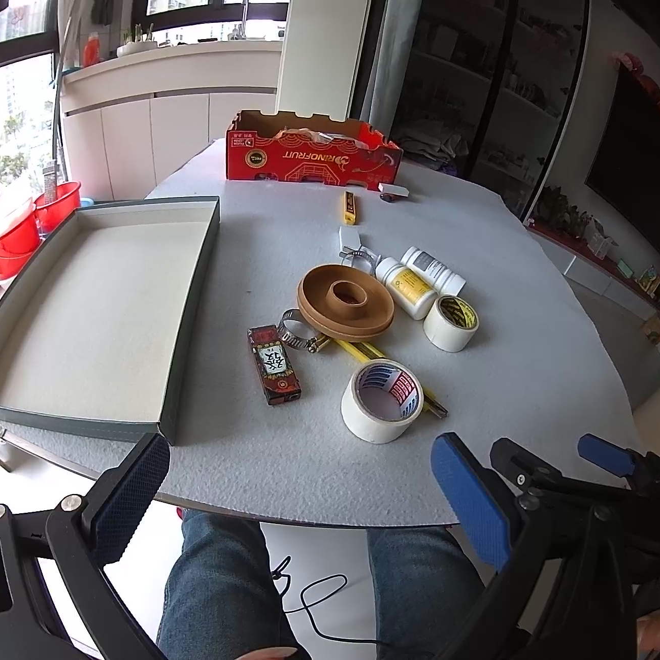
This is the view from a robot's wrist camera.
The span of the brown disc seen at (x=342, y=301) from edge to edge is 83 mm.
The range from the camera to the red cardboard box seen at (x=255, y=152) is 421 mm.
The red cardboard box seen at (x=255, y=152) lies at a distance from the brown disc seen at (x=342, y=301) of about 338 mm.
